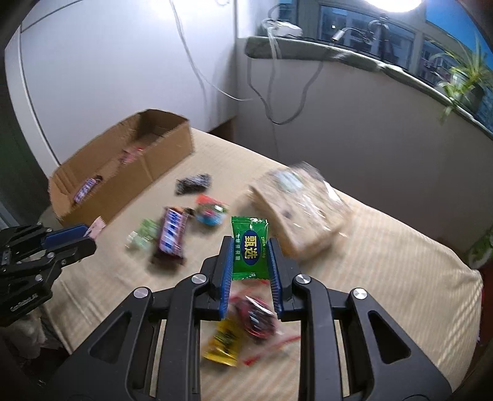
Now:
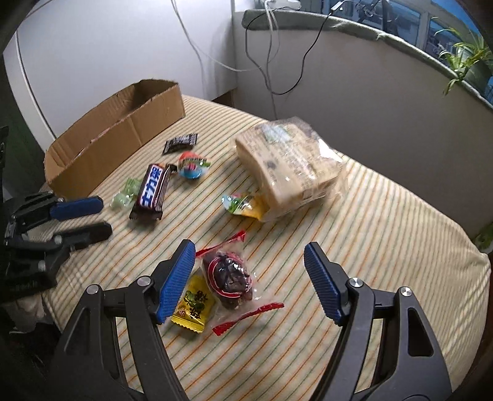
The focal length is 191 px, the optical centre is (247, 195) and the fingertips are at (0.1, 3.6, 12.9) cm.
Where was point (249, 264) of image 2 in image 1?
[270, 304]
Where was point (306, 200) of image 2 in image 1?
[320, 248]
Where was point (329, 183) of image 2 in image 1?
[338, 230]
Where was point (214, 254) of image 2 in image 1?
[242, 298]
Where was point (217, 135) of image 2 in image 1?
[230, 177]
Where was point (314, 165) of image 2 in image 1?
[326, 216]
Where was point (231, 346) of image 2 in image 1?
[259, 374]
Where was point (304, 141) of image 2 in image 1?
[316, 191]
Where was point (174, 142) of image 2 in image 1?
[188, 183]
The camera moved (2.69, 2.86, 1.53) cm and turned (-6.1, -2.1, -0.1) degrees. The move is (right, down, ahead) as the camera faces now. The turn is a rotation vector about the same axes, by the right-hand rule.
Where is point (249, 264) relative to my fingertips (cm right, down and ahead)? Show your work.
In image 1: (270, 304)
Lens distortion: too large to triangulate
Depth by eye ~ 15.6 cm
Right of the camera ~ 0.1 cm
Down from the camera ~ 5.9 cm
Offset = (right, down, depth) - fingertips = (0.1, 5.9, 15.6) - (0.1, 3.6, 12.9) = (0.0, 2.3, 2.7) cm
Would closing now pinch that exact spot? no
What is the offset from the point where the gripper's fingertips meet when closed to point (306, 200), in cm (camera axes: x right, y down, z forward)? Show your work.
In image 1: (320, 248)
Lens distortion: too large to triangulate
Depth by eye ~ 16.3 cm
Right of the camera = (x - centre x) * depth / focal length = (306 - 247) * 16.3 / 191 = 5.0 cm
Down from the camera = (y - centre y) * depth / focal length = (200 - 195) * 16.3 / 191 = 0.4 cm
Offset = (right, down, depth) - fingertips = (5.0, 0.4, 16.3) - (0.1, 3.6, 12.9) = (4.9, -3.2, 3.4) cm
Would closing now pinch that exact spot? no
